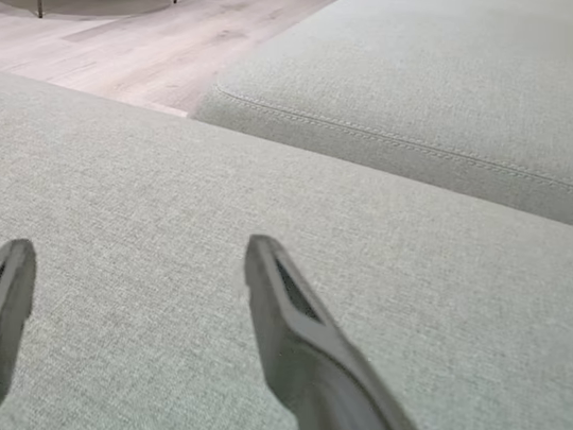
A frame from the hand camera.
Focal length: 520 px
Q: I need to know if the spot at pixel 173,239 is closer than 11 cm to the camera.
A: Nope.
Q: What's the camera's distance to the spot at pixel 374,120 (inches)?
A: 21.5 in.
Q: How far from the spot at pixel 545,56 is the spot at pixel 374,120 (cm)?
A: 29.1 cm.
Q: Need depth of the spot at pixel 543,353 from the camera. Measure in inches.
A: 9.6 in.
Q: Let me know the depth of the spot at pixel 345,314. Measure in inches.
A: 9.3 in.
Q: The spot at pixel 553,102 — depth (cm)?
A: 59.6 cm.
